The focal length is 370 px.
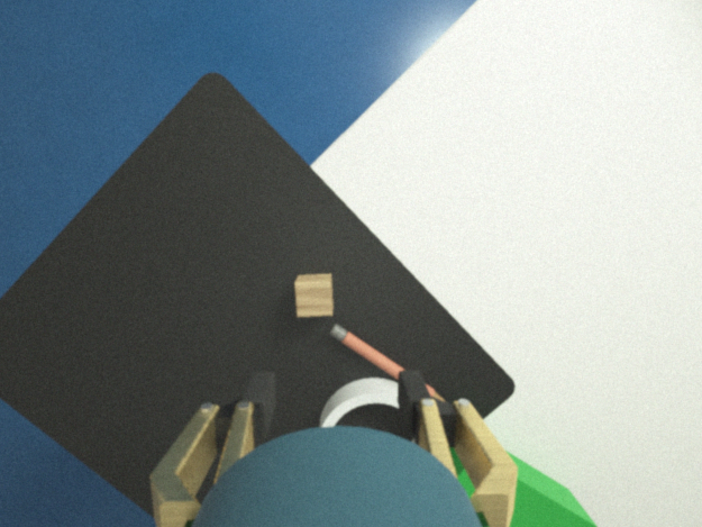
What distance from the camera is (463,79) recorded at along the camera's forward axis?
270 millimetres

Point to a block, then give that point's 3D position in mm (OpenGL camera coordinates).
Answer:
[313,296], at (-28, -24, -270)

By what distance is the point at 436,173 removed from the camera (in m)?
0.28

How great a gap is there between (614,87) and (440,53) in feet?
0.44

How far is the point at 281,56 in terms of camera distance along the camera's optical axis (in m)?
0.86

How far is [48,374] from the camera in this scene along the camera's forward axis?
30.5 cm

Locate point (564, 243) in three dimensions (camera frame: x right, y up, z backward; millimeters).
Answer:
(171, 16, -296)

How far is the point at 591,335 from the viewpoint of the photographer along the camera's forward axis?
31.1 centimetres

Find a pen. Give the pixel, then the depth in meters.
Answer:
(371, 354), 0.298 meters

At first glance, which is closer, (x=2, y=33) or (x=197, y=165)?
(x=197, y=165)

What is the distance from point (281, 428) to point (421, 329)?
0.15 m

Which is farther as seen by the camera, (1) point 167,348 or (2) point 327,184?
(1) point 167,348

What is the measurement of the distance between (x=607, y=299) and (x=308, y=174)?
26.5 centimetres

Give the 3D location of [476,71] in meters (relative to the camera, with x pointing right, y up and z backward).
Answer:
(0.092, 0.141, -0.269)

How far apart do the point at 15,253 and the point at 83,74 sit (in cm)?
48.4

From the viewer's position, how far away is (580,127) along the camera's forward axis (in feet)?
0.91

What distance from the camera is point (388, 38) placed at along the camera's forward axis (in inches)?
33.91

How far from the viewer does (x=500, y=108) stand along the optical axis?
0.28 m

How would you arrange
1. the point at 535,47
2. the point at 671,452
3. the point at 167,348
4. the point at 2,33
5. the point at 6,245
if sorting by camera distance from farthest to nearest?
the point at 6,245
the point at 2,33
the point at 671,452
the point at 167,348
the point at 535,47
